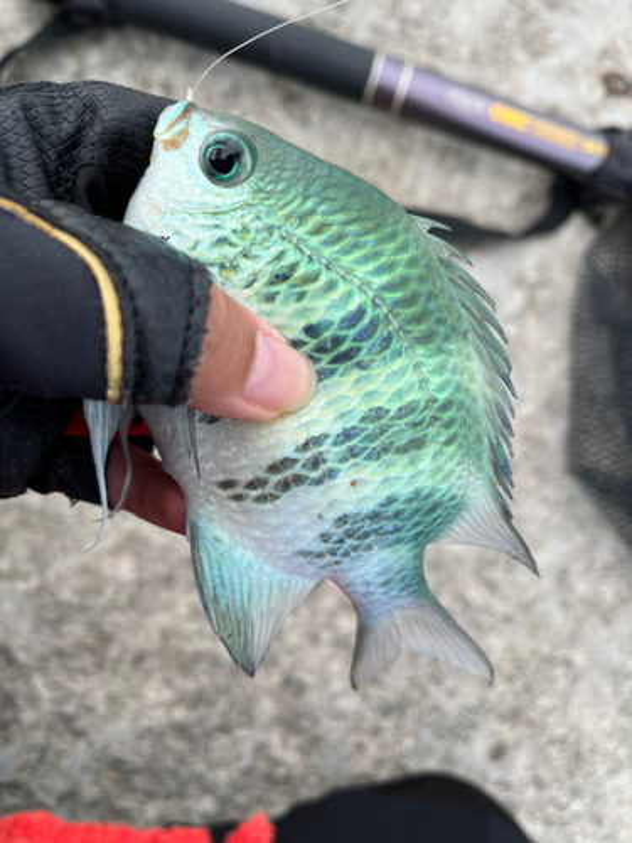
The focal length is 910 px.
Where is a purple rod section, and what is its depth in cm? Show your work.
Pixel: (482, 117)
Edges: (369, 78), (605, 157)
Apparent size = sqrt((605 - 369)**2 + (157 - 78)**2) = 249 px
Physical size ~ 8.0 cm
Depth = focal length * physical size / apparent size = 910 * 8.0 / 249 = 29.2 cm
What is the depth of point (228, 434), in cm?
18.2
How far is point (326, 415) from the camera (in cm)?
17.9
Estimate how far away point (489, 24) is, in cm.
31.6
